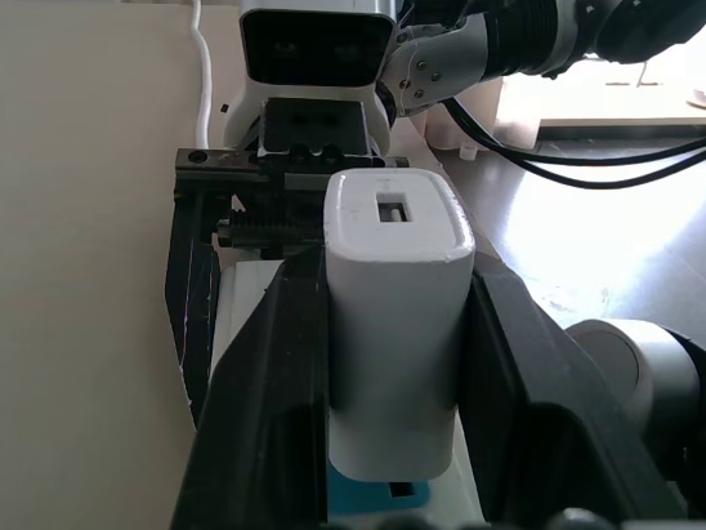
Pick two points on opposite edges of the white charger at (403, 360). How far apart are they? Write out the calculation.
Physical size ≈ 5.6 cm
Endpoints: (397, 170), (408, 482)
Size in the image = √((408 − 397)² + (482 − 170)²) = 312 px
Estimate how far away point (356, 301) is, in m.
0.075
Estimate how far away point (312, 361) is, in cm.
6.4
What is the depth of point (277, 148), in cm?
17.0
